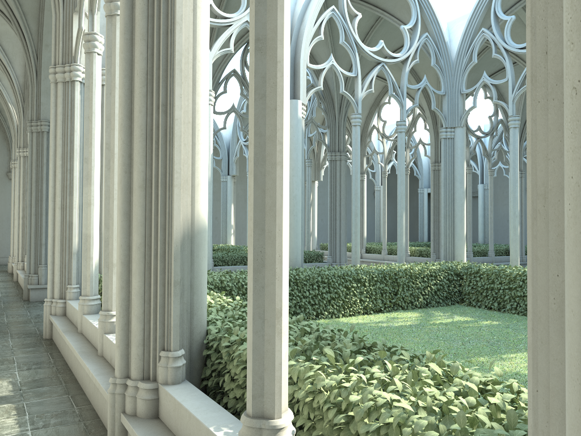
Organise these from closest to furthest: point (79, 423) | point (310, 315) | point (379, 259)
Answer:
1. point (79, 423)
2. point (310, 315)
3. point (379, 259)

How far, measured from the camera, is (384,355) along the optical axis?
2.81 m

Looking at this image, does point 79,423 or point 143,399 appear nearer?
point 143,399

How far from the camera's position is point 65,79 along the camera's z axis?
7.51 metres

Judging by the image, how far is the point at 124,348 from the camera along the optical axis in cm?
355

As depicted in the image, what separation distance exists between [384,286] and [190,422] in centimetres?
698

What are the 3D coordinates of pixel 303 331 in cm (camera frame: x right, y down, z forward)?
(9, 79, 352)

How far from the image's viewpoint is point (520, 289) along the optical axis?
9.31 metres

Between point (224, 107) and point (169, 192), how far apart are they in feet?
73.3

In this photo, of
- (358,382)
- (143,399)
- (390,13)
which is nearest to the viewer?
(358,382)

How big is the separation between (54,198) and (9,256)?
1295 centimetres

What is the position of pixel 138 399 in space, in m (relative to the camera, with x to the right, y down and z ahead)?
(-1.04, 1.24, 3.43)

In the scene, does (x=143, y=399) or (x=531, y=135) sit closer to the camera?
(x=531, y=135)

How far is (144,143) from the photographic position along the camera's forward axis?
11.6 ft

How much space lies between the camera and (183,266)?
356 centimetres

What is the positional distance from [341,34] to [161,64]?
760cm

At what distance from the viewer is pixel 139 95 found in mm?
3551

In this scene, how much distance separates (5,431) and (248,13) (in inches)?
301

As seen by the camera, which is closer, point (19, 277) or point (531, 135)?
point (531, 135)

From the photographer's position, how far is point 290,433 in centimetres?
226

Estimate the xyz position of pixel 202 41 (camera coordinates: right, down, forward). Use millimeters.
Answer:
(-663, -1332, 3805)

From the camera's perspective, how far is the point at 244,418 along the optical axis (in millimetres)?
2256

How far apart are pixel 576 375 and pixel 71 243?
7.50 meters
